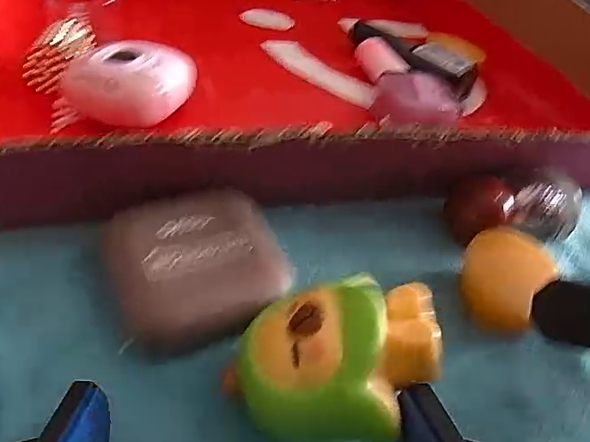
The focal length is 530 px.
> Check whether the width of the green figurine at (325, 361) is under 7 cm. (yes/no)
yes
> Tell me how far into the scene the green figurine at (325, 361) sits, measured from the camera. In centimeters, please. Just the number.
10.3
